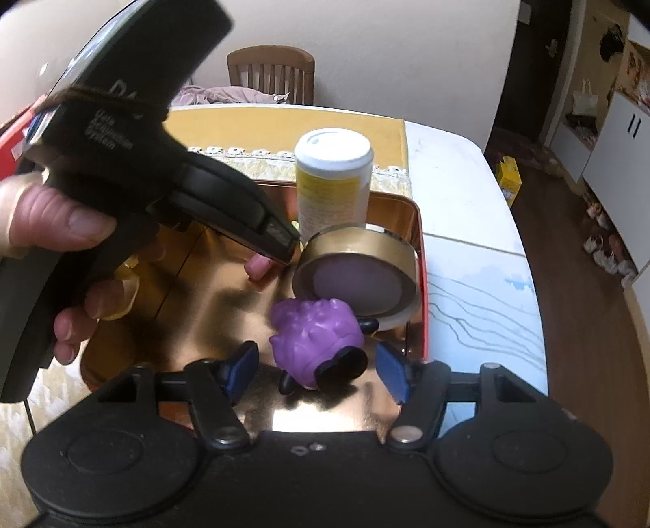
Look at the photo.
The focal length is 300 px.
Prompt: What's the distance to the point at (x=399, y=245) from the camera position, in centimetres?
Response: Looks like 15.7 centimetres.

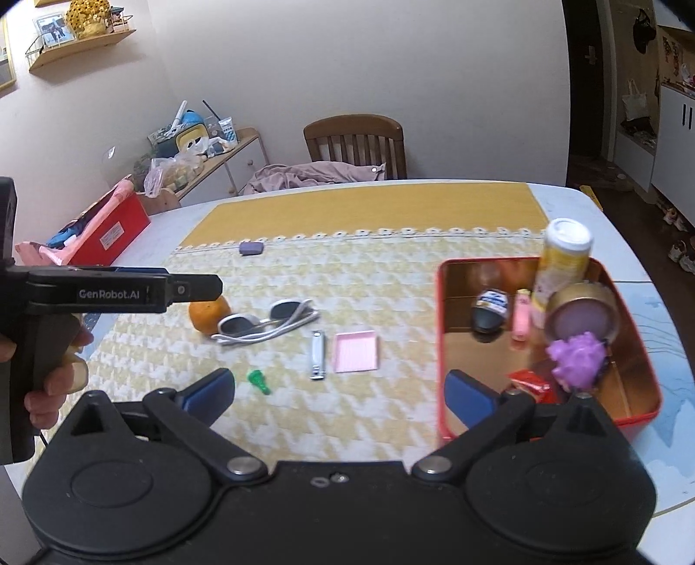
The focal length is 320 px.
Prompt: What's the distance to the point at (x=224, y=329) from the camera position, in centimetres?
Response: Looks like 36.0 centimetres.

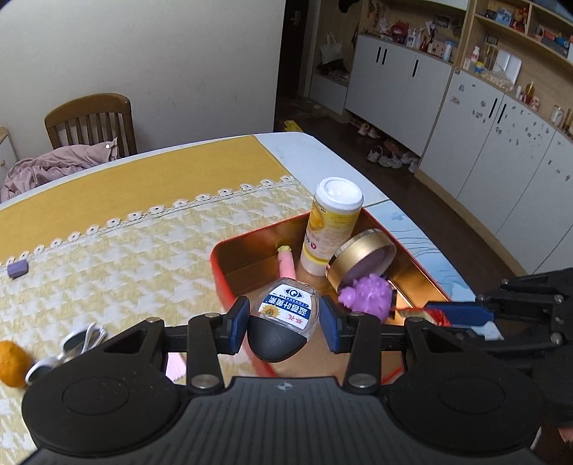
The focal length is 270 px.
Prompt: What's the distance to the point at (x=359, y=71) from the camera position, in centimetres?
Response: Looks like 204.5 centimetres.

